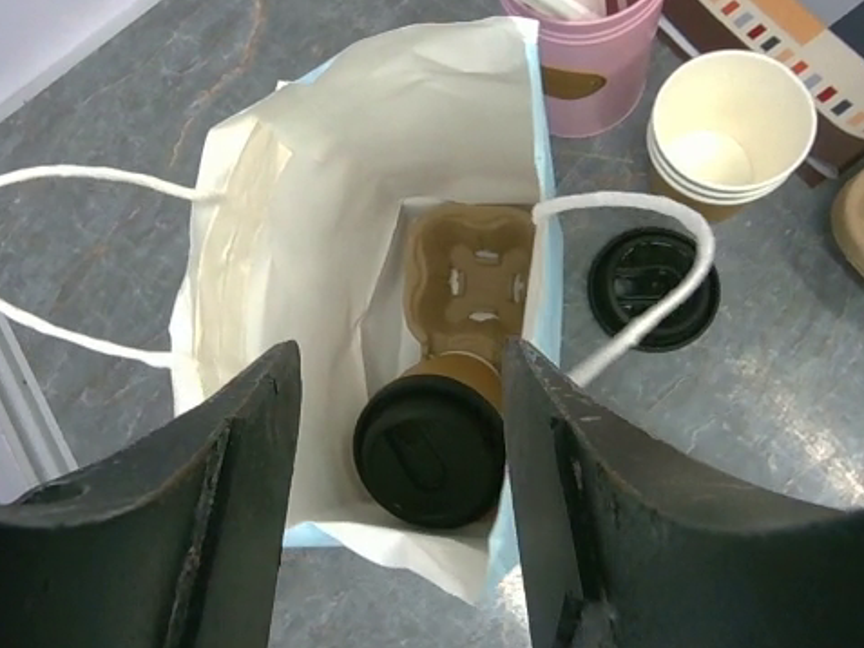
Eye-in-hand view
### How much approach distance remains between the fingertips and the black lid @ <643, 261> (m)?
0.238 m.

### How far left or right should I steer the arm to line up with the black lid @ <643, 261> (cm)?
Right 16.8 cm.

